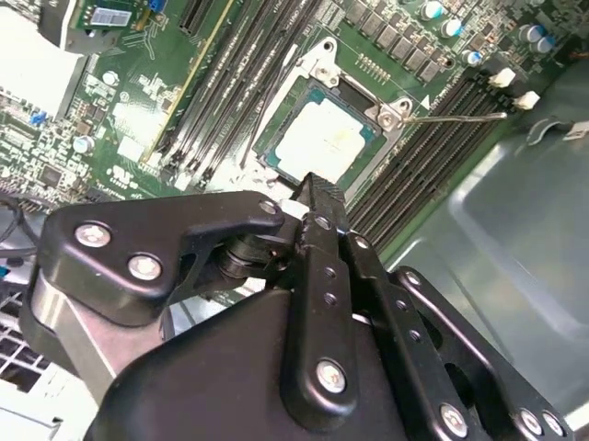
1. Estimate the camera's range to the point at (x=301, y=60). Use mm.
Roughly 201 millimeters.
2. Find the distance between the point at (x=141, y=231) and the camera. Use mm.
Approximately 79 millimeters.
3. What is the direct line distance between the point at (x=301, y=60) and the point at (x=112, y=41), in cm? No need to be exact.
Close to 10 centimeters.
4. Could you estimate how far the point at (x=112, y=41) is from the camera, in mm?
178 millimeters, roughly.
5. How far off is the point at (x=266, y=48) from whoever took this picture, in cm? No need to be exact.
It's roughly 20 centimeters from the lens.
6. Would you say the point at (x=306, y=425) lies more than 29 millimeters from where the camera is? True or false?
True.
